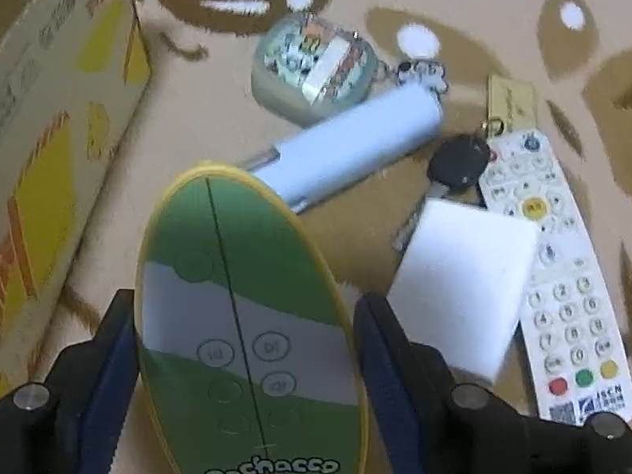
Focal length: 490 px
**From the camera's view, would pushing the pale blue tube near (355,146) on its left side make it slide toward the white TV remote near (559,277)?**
yes

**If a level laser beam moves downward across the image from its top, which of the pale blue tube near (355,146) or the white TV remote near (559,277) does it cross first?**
the pale blue tube

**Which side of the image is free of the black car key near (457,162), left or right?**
left

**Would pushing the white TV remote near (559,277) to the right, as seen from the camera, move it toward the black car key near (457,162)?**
no

